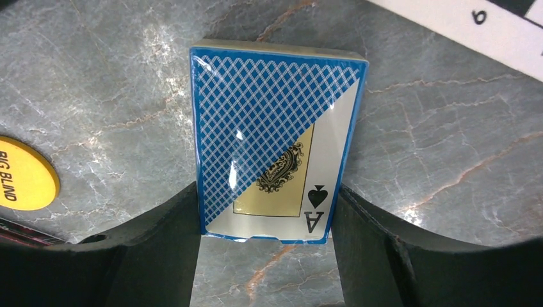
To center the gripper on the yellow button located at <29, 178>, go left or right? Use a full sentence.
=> Horizontally, the yellow button located at <29, 178> is offset from the gripper to the left.
